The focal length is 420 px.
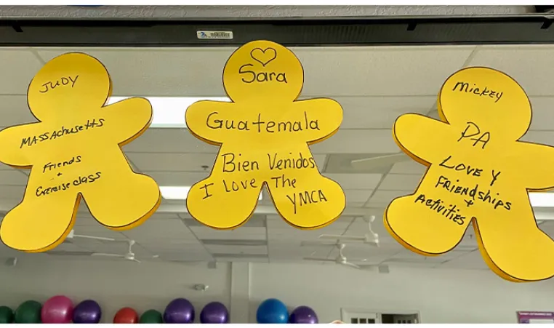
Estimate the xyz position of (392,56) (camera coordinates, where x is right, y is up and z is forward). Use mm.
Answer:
(470, 436, 1685)

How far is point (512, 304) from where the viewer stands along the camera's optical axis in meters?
6.49

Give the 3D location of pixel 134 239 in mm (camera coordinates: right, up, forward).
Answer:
(-1734, -922, 5074)

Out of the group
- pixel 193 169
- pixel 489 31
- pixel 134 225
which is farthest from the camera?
pixel 193 169

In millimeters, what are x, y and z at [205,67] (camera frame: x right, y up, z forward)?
(-305, 412, 1772)

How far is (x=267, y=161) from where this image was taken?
82 centimetres

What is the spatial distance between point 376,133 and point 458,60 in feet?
2.48

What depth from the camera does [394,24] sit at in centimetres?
100

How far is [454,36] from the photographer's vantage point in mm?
1017

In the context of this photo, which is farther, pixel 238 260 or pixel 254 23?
pixel 238 260

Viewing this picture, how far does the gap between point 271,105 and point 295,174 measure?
0.17m

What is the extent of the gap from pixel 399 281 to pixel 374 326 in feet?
21.2

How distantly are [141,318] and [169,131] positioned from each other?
4.39 metres

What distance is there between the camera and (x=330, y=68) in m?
1.78

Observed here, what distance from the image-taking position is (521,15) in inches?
38.4

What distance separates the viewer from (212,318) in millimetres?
5488

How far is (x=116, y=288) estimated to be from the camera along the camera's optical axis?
6.48 meters

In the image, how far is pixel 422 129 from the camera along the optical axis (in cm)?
85

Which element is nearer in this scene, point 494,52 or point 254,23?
point 254,23

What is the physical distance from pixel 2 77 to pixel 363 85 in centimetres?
160

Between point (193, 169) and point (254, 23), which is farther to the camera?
point (193, 169)

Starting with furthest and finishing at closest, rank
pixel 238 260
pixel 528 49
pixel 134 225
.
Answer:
pixel 238 260
pixel 528 49
pixel 134 225

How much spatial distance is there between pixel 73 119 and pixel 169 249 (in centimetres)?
509
